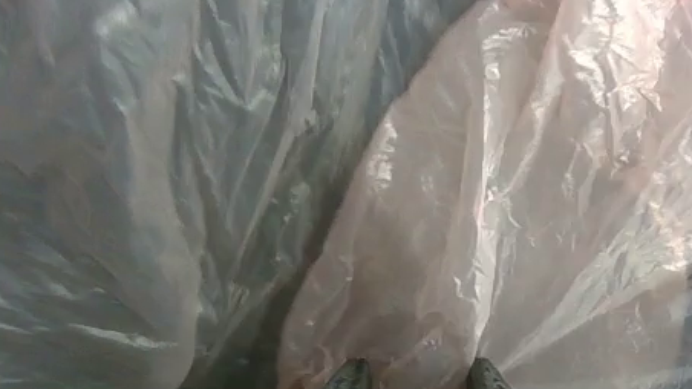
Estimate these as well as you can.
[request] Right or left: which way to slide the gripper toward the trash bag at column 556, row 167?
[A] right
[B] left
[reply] A
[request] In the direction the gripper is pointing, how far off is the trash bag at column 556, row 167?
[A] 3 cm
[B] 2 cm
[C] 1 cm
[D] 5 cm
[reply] D
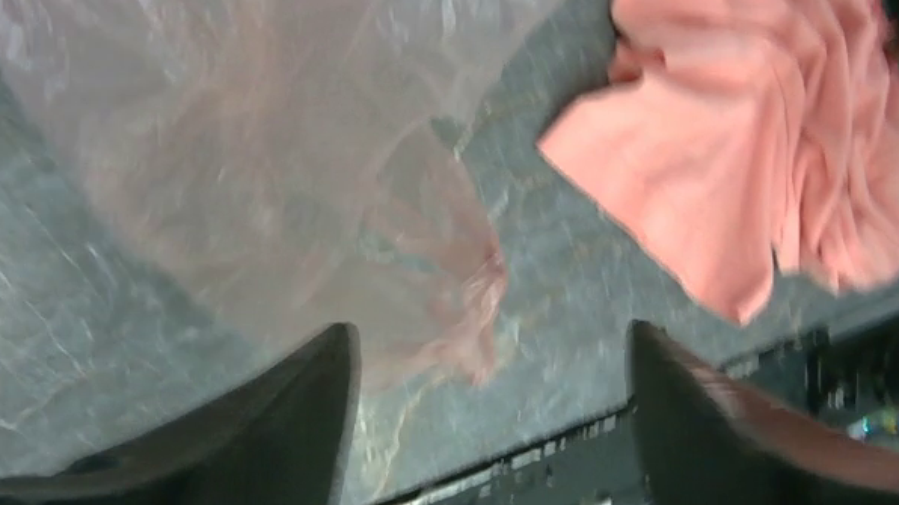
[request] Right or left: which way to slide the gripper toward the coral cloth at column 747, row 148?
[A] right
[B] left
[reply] A
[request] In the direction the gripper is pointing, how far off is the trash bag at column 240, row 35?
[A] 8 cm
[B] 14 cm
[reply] B
